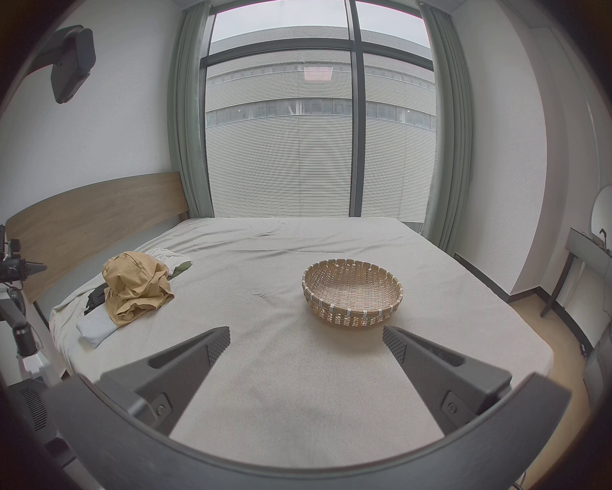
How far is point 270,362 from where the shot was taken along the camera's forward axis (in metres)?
0.299

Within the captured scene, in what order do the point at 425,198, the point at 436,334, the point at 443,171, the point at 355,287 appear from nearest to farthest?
the point at 436,334
the point at 355,287
the point at 443,171
the point at 425,198

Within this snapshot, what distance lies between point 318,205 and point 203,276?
1.161 meters

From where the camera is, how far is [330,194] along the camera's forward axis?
146.1 centimetres

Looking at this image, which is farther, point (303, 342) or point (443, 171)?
point (443, 171)

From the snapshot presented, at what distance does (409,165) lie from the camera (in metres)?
1.218

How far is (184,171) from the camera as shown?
1.213 metres

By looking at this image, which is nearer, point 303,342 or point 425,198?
point 303,342

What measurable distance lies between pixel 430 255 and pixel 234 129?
5.805 feet

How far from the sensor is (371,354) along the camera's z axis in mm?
298

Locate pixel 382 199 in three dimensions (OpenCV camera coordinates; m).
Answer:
(0.680, -0.407, 1.356)

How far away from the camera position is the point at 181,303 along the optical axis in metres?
0.445

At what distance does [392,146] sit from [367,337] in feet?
4.810

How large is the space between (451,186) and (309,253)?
1.451 m

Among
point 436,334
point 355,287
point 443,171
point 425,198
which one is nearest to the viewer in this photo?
point 436,334

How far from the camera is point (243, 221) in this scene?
4.269 feet

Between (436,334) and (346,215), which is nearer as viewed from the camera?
(436,334)

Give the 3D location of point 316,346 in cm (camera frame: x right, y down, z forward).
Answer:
(2.3, 22.2, 33.1)

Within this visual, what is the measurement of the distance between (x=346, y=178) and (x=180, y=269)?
139.7 cm

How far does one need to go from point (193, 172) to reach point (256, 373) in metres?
1.599

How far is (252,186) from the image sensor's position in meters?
1.440

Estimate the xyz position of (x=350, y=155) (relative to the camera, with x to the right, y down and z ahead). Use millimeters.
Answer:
(395, -794, 1326)

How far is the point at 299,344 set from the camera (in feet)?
1.108
